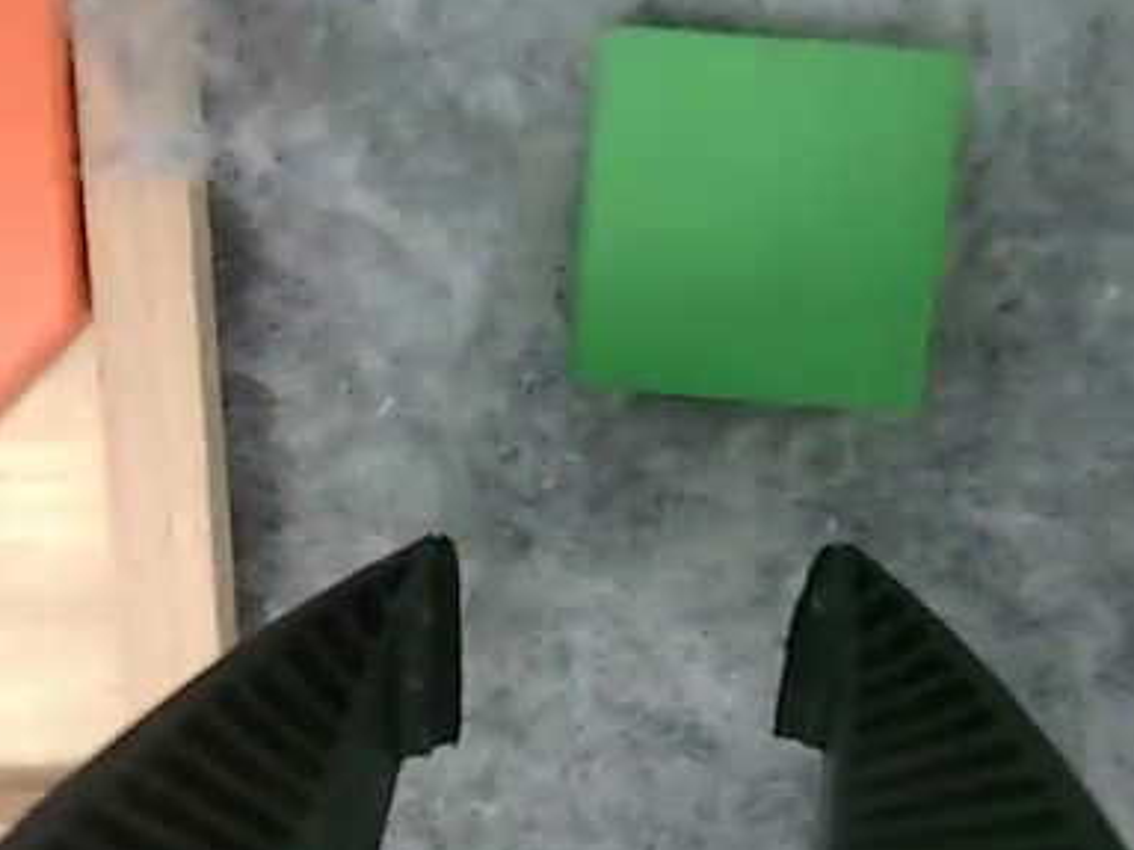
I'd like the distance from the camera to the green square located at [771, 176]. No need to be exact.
5 inches
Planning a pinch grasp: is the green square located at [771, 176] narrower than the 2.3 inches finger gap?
yes
